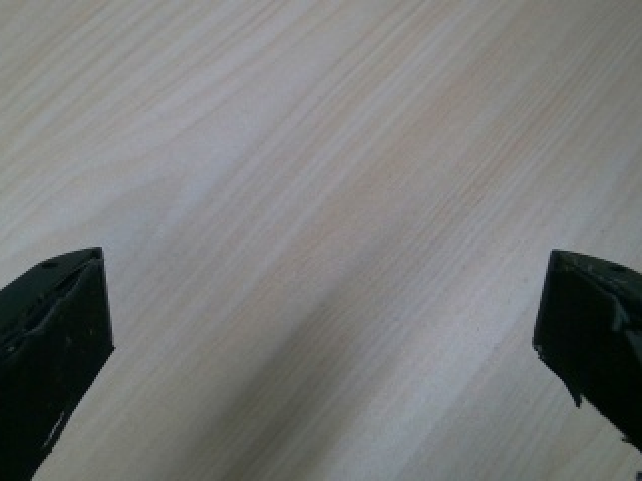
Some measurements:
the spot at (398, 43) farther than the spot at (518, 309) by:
3 centimeters.
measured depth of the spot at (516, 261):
18 centimeters.
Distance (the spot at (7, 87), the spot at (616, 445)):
27 centimeters.
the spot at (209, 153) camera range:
17 centimeters.
